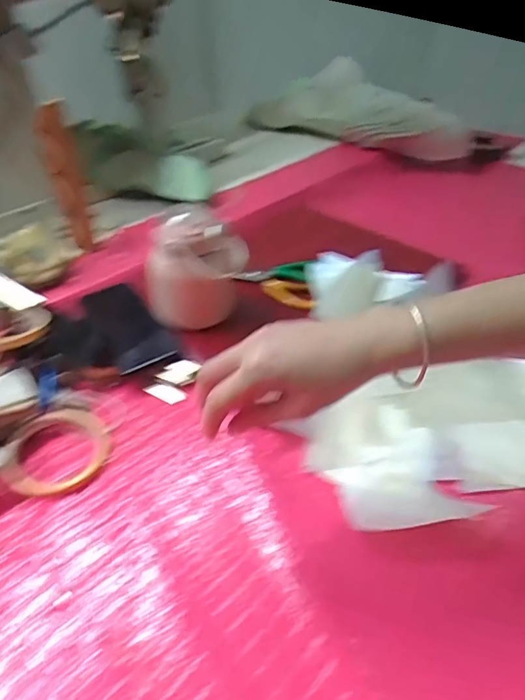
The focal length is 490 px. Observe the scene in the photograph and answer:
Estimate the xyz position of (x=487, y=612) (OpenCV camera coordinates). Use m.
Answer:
(0.161, 0.187, 0.353)

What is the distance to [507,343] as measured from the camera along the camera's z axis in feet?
1.05

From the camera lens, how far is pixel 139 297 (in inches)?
25.58

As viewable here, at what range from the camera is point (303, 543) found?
39.9 centimetres

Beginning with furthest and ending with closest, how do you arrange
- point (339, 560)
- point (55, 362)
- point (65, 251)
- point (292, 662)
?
point (65, 251) → point (55, 362) → point (339, 560) → point (292, 662)

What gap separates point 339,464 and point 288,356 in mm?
195

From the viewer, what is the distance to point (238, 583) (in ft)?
1.25

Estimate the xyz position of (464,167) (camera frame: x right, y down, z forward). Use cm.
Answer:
(42.1, -38.1, 103.0)

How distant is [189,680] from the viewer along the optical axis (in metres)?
0.33

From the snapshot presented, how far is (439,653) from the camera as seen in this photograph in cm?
33.5

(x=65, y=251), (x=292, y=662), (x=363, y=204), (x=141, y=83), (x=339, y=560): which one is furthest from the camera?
(x=141, y=83)

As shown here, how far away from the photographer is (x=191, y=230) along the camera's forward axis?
1.752ft

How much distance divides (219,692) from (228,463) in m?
0.19

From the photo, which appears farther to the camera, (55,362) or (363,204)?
(363,204)

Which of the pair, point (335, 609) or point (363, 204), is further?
point (363, 204)

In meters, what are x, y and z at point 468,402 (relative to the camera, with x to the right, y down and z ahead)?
(0.215, 0.055, 0.515)

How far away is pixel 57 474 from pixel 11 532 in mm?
66

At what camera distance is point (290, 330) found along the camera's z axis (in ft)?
1.05

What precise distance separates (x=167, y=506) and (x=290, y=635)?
0.15 m

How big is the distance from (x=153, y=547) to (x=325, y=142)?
1034mm

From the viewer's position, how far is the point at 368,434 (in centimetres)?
48.5

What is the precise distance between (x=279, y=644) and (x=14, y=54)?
83.9cm

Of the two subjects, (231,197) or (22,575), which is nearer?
(22,575)
